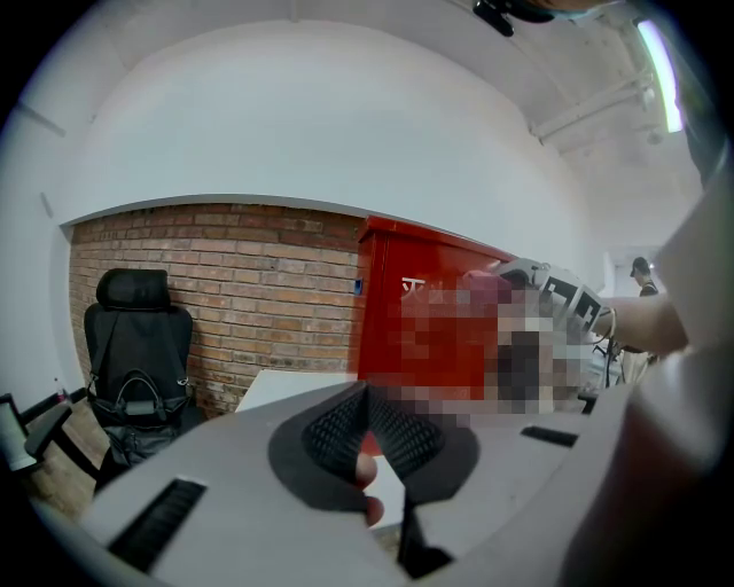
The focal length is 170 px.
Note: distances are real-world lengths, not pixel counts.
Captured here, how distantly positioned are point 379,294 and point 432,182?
2.135 feet

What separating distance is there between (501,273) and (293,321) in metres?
0.71

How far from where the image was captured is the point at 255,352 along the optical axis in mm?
663

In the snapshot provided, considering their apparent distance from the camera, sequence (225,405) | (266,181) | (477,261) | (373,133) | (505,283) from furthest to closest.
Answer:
(225,405) → (373,133) → (266,181) → (477,261) → (505,283)

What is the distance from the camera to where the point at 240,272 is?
63.0cm

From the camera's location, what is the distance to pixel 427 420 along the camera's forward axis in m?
0.06

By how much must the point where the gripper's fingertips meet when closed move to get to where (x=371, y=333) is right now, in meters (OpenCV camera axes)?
(0.003, 0.016, 0.193)

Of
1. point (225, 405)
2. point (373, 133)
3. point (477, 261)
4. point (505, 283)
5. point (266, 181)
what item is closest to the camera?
point (505, 283)

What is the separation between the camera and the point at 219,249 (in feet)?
1.97

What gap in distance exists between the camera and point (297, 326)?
2.296ft

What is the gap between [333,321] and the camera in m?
0.73

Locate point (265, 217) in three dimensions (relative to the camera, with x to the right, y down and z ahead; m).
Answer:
(-0.417, -0.323, 0.637)

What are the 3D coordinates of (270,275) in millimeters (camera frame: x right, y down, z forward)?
(-390, -75, 661)

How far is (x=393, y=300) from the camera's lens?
307mm

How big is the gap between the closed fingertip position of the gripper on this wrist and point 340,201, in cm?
60.4

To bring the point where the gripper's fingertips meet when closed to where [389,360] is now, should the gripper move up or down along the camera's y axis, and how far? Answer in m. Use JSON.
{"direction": "down", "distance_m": 0.072}

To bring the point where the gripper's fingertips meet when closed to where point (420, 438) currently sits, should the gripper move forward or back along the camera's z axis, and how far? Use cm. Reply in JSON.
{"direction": "back", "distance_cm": 4.7}

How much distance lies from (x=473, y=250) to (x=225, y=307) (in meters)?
0.89

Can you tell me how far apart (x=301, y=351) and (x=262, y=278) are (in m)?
0.35

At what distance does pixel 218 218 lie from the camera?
1.920 ft

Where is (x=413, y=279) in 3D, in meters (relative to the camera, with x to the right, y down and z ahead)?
(0.089, -0.027, 0.310)

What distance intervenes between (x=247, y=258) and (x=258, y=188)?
11.26 inches

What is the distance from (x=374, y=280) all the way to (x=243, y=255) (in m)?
0.63

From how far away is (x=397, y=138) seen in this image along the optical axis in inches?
23.41

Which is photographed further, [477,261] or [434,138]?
[434,138]

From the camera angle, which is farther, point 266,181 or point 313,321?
point 313,321
